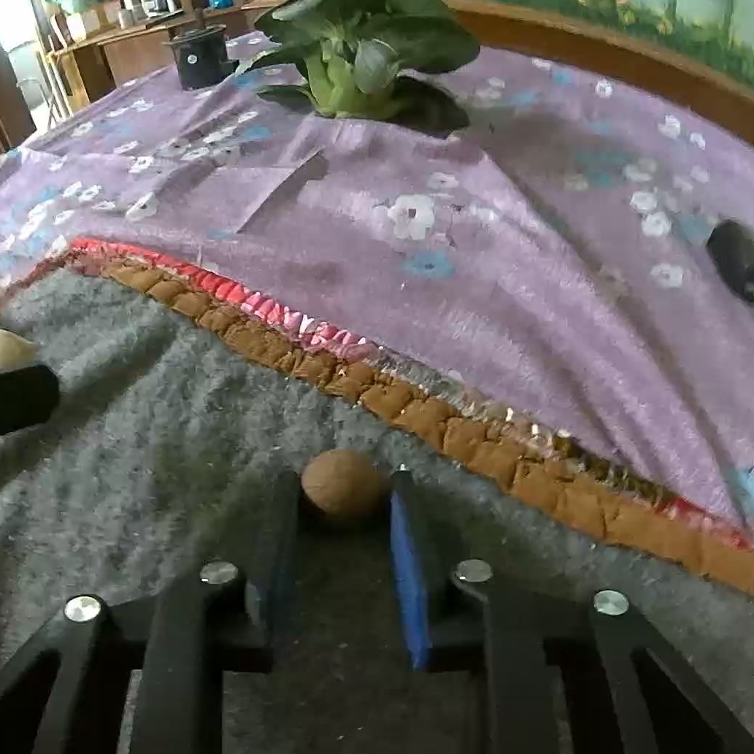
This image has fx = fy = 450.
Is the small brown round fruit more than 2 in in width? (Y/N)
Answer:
N
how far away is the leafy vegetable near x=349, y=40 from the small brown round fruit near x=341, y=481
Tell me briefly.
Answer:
Estimated: 10.4 in.
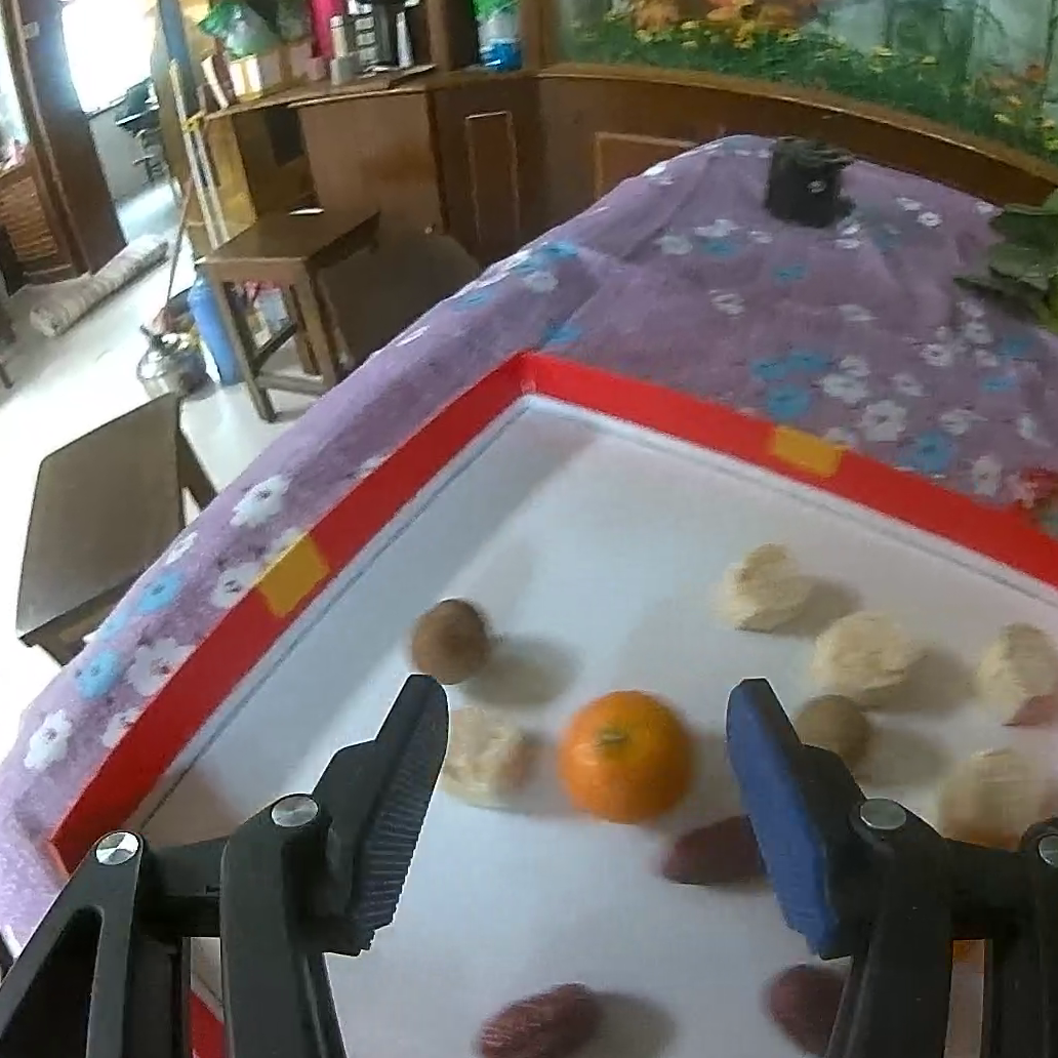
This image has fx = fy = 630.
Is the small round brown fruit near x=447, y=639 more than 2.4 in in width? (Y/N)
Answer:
N
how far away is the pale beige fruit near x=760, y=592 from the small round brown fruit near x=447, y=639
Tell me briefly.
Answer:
Estimated: 3.7 in.
